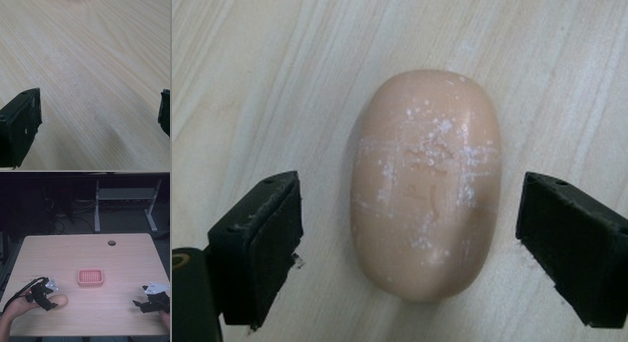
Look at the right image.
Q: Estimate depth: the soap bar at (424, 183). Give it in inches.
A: 4.5 inches
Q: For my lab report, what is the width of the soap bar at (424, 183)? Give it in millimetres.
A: 58 millimetres
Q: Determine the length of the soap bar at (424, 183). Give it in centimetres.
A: 9.0 centimetres
